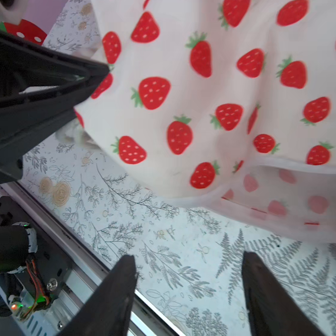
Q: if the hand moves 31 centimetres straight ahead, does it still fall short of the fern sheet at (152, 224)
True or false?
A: False
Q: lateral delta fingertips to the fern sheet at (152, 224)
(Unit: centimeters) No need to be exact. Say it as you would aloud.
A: Left five centimetres
